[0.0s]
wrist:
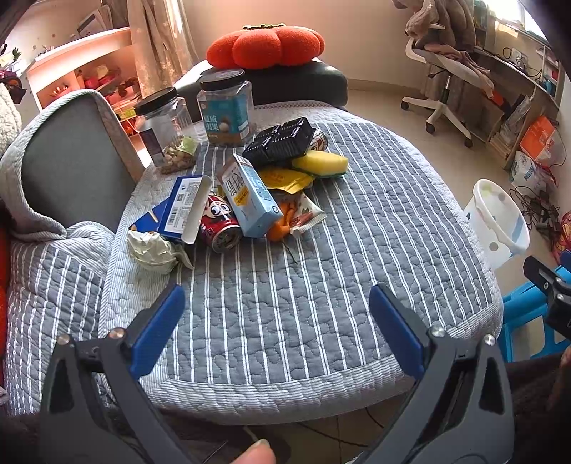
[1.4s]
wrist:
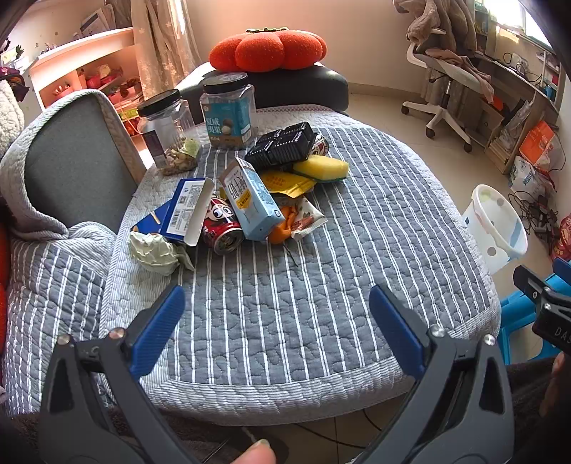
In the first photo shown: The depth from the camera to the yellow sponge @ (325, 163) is 32 centimeters.
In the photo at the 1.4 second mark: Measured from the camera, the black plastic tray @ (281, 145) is 33 centimeters away.
